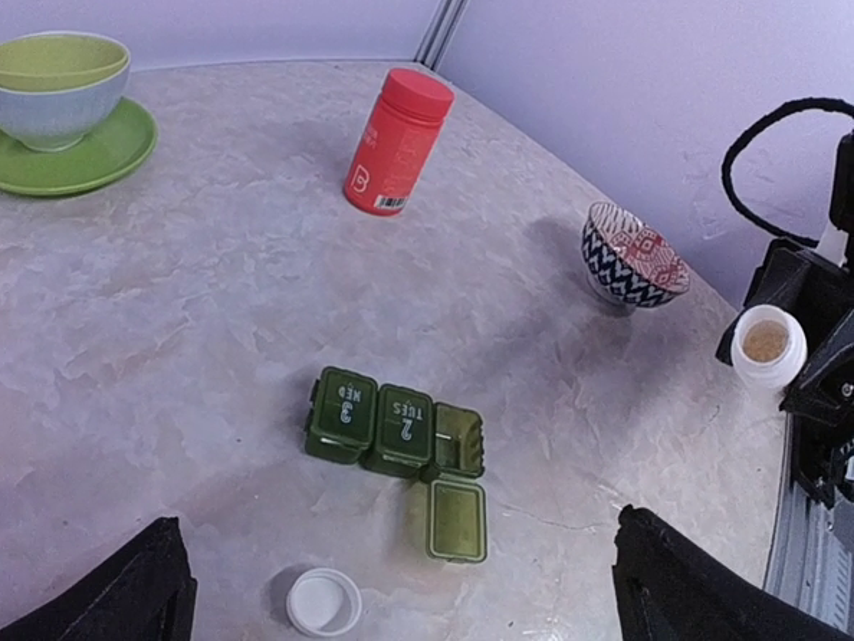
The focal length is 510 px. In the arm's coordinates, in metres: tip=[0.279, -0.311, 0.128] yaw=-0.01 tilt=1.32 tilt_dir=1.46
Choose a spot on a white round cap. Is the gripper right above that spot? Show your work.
White round cap: at (325, 598)
Going straight down, the gripper lands at: (296, 638)
Offset right in the picture ≈ 0.011 m
Offset up in the picture ≈ 0.018 m
Picture right, in the arm's axes = (cos(yaw), sin(yaw)) = (cos(-0.01), sin(-0.01)) = (1.000, -0.010)
Picture up, in the arm's axes = (-sin(yaw), cos(yaw)) = (0.010, 1.000)
Move = offset right × picture right + offset up × picture up = 0.011 × (1.000, -0.010) + 0.018 × (0.010, 1.000) = (0.011, 0.018) m
Goal = tip + move = (0.279, -0.311) + (0.011, 0.018) = (0.290, -0.293) m
Length of the move = √(0.011² + 0.018²) = 0.021 m
Lined up (within 0.02 m)? 0.021 ≥ 0.02, so no
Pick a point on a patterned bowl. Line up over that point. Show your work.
Patterned bowl: at (626, 280)
Going straight down, the gripper lands at: (296, 638)
Offset right in the picture ≈ 0.230 m
Offset up in the picture ≈ 0.259 m
Picture right, in the arm's axes = (cos(yaw), sin(yaw)) = (cos(-0.01), sin(-0.01)) = (1.000, -0.010)
Picture up, in the arm's axes = (-sin(yaw), cos(yaw)) = (0.010, 1.000)
Move = offset right × picture right + offset up × picture up = 0.230 × (1.000, -0.010) + 0.259 × (0.010, 1.000) = (0.233, 0.257) m
Goal = tip + move = (0.279, -0.311) + (0.233, 0.257) = (0.512, -0.054) m
Length of the move = √(0.233² + 0.257²) = 0.347 m
Lined up before moving (within 0.02 m)? 0.347 ≥ 0.02, so no
